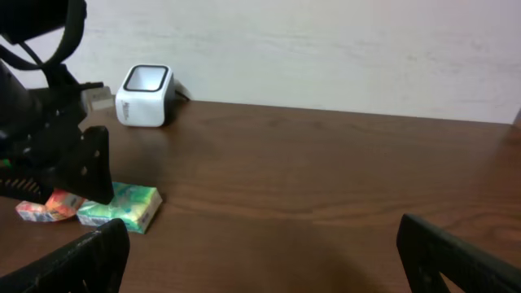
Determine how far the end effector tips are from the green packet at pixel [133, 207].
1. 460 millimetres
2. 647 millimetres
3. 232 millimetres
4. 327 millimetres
3
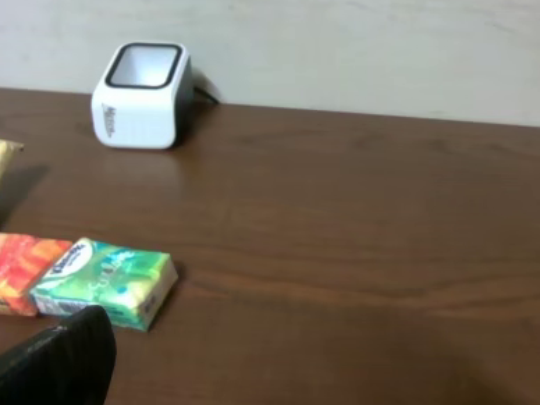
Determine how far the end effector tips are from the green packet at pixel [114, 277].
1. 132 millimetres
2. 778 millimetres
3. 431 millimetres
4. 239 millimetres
4
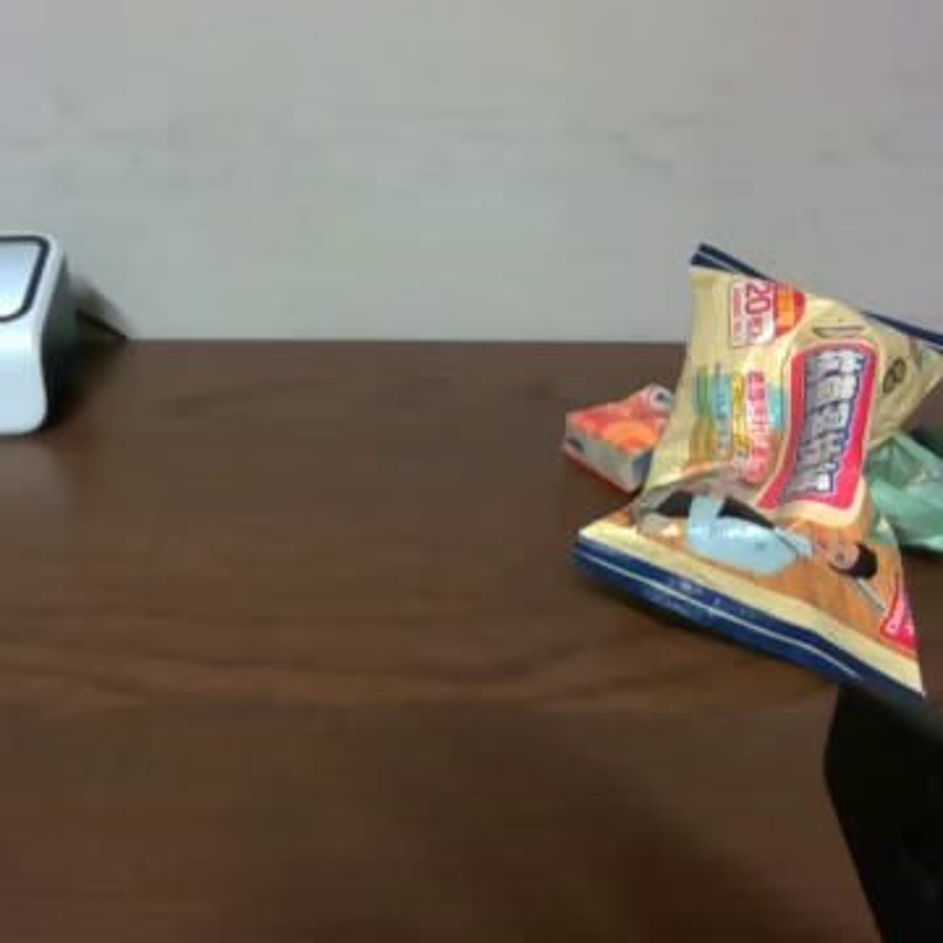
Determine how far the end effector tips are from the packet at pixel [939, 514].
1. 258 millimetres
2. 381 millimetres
2
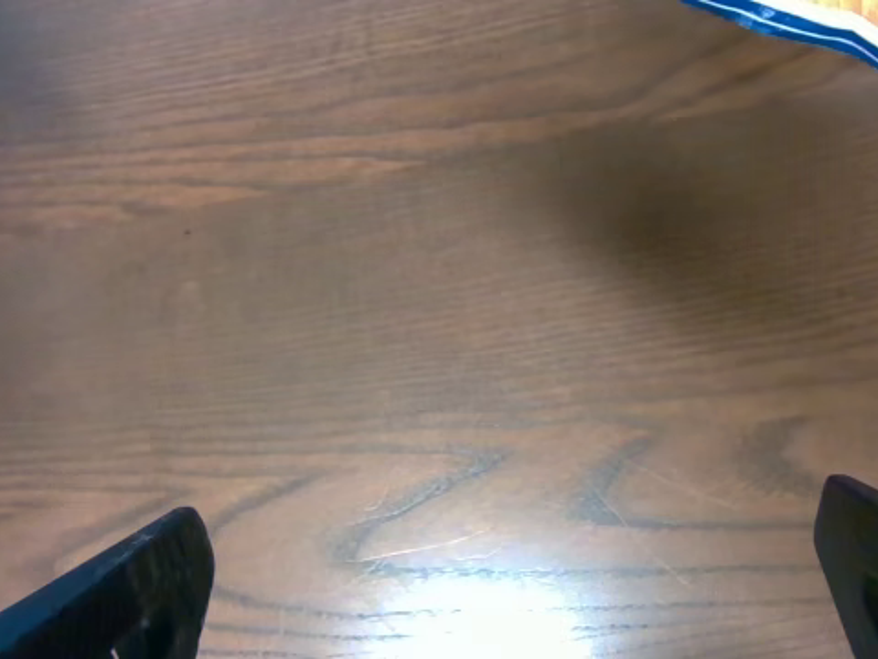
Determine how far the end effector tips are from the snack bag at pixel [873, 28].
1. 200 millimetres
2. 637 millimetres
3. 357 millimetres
3
